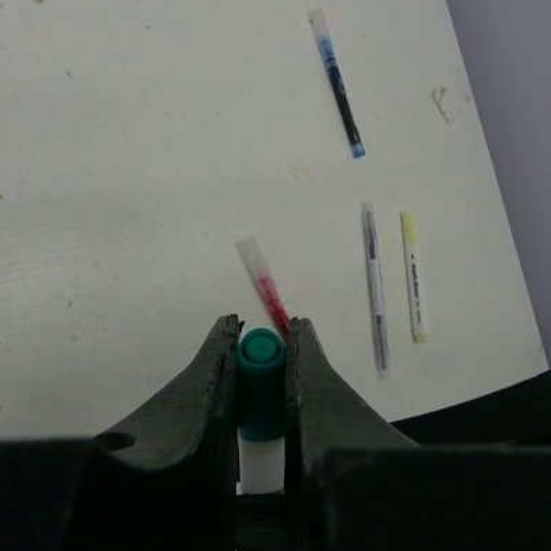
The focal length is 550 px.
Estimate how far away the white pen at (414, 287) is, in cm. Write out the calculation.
Actual size ≈ 12.6 cm
Edge pixels: (408, 211), (420, 342)
Size in the image = √((420 - 408)² + (342 - 211)²) = 132 px
Distance from the camera = focal length × actual size / size in the image = 550 × 12.6 / 132 = 52.5 cm
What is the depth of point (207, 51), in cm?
40.4
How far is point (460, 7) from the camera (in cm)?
74.7
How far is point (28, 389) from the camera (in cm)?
27.3
